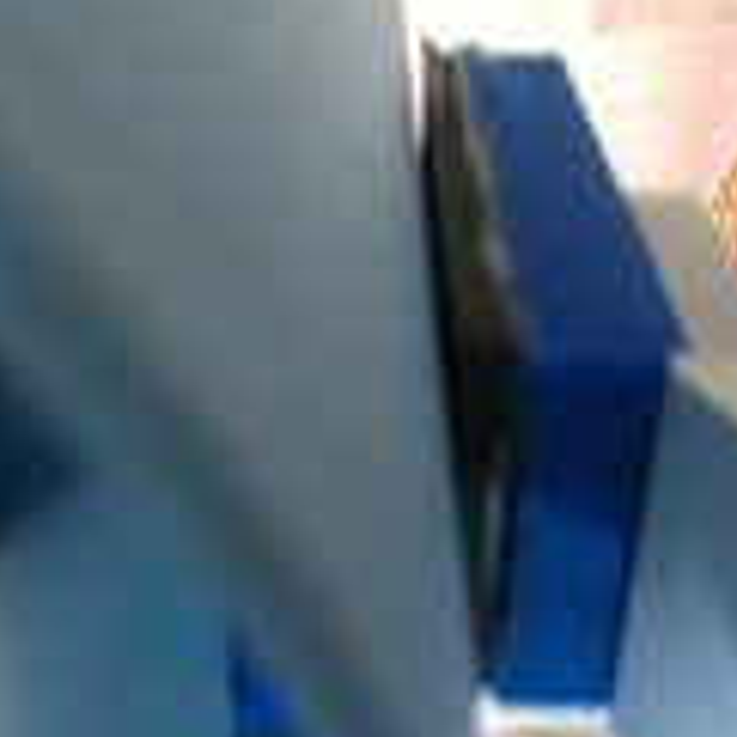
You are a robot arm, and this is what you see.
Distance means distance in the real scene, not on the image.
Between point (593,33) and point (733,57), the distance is 0.06 m.
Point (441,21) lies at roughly 0.30 m from the camera.
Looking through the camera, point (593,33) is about 0.29 m away.
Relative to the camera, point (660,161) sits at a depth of 0.31 m.
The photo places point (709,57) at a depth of 0.30 m.
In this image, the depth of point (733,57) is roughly 0.30 m.
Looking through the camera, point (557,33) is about 0.29 m away.
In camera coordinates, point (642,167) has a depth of 0.32 m.
